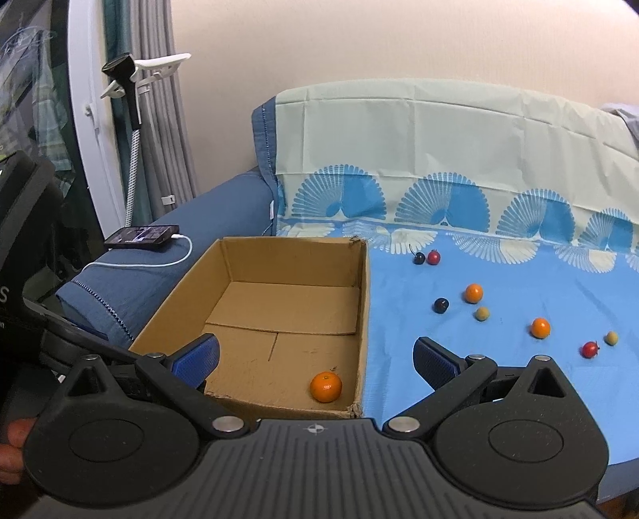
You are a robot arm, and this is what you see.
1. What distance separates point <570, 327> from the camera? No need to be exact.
42 centimetres.
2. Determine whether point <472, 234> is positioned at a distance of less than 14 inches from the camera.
No
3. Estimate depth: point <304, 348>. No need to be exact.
45 centimetres or so.
